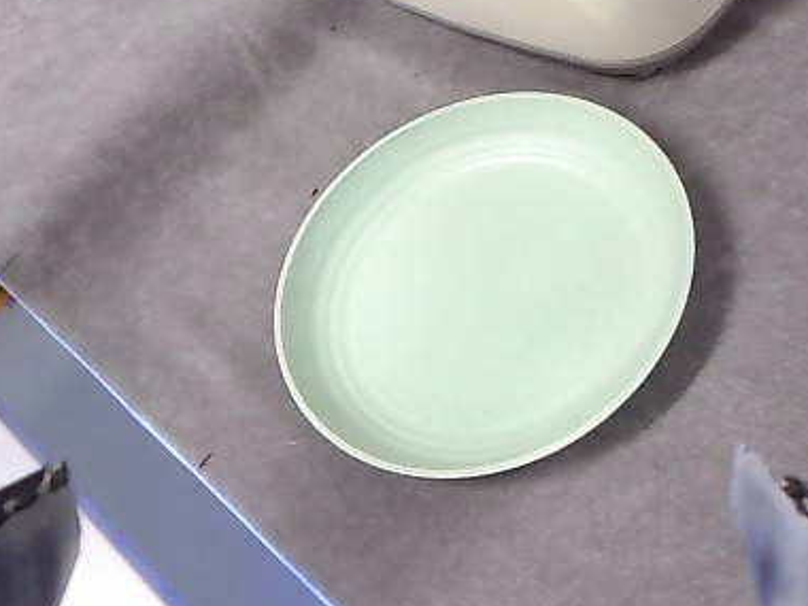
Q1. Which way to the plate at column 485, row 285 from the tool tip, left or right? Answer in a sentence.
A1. In this image, the plate sits on the gripper's right.

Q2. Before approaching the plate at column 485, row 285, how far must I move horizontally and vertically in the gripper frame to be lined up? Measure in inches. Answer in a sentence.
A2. To line the gripper up with the plate at column 485, row 285 in its own frame, it should move 1.4 inches right and 3.2 inches down.

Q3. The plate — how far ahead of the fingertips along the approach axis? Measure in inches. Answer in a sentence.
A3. The approach depth from the fingertips to the plate is about 12.1 inches.

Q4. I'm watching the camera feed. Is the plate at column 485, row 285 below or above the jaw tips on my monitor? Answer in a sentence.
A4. In the image, the plate at column 485, row 285 is above the jaw tips.

